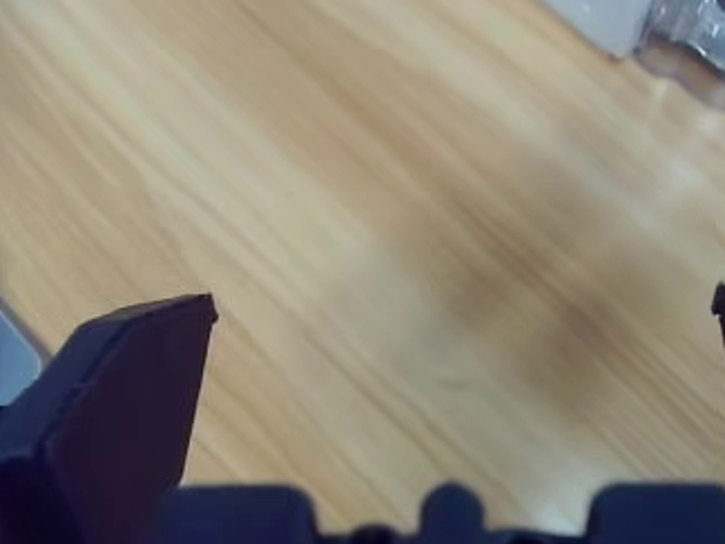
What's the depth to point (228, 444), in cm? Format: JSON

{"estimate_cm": 28.0}

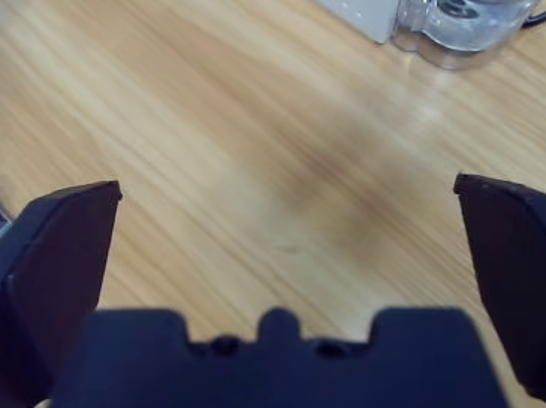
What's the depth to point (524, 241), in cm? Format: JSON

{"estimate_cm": 8.9}

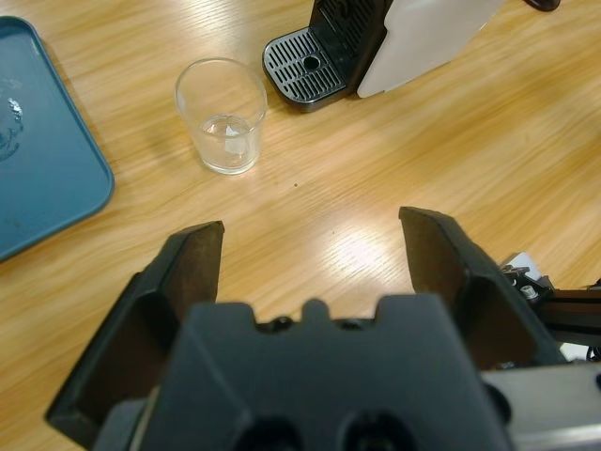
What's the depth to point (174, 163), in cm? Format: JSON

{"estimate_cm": 29.0}

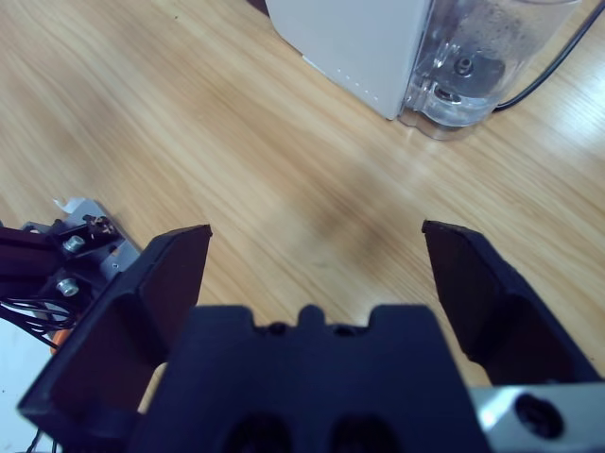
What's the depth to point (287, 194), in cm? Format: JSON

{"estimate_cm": 27.9}

